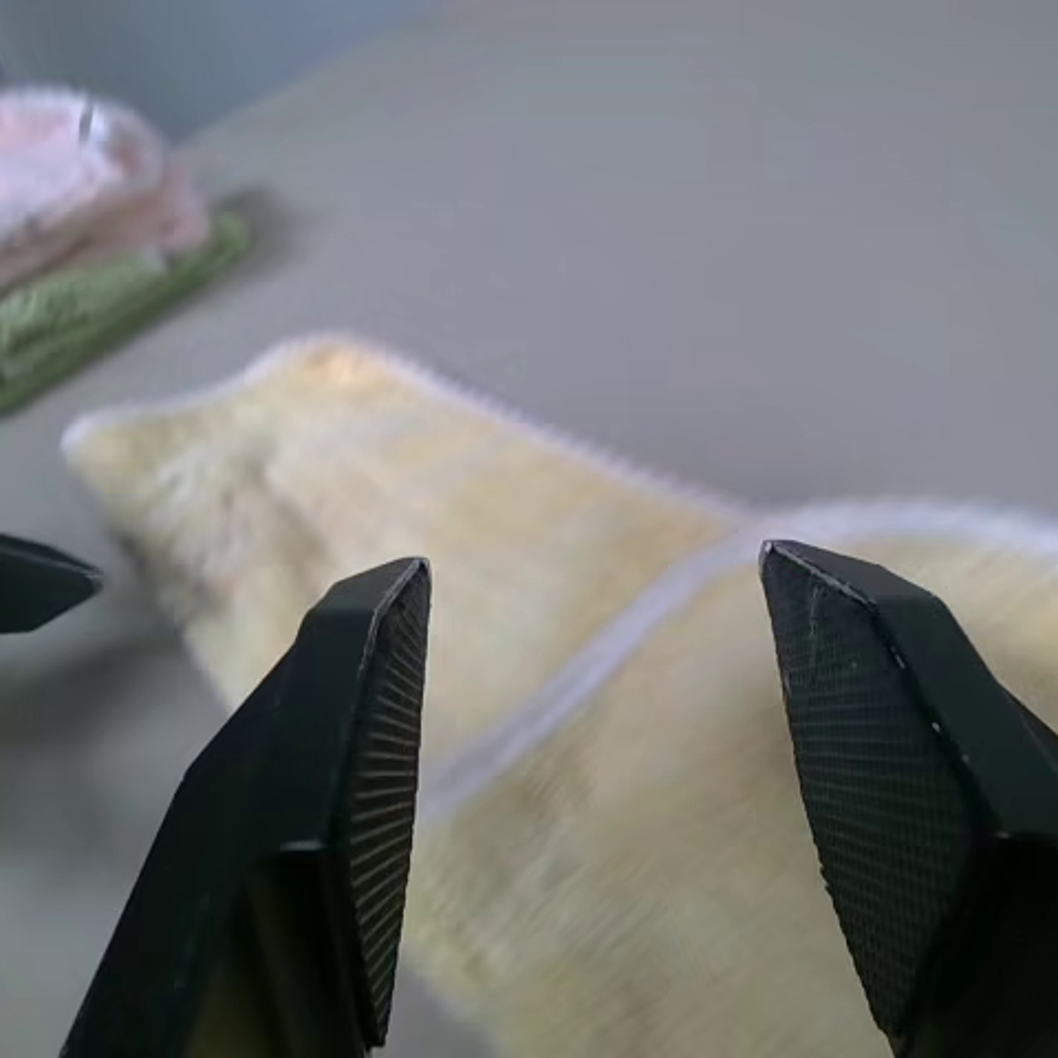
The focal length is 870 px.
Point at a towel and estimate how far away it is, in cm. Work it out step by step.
Location: (73, 314)
Edge pixels: (67, 269), (100, 353)
Apparent span = sqrt((100 - 67)^2 + (353 - 269)^2) = 90 px
True span: about 4.4 cm
Depth = focal length * true span / apparent span = 870 * 4.4 / 90 = 42.5 cm
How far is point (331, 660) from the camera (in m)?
0.07
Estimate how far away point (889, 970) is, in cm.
7.0
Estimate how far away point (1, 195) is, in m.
0.42
